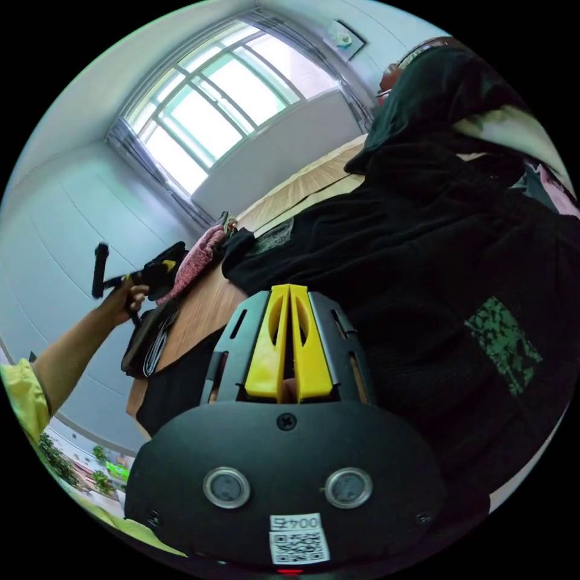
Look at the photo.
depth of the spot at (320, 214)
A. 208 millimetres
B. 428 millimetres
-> B. 428 millimetres
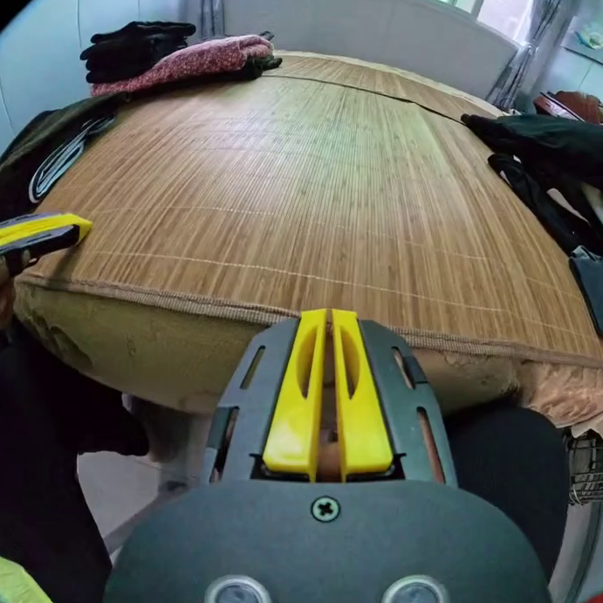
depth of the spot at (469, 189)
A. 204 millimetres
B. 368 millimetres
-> B. 368 millimetres
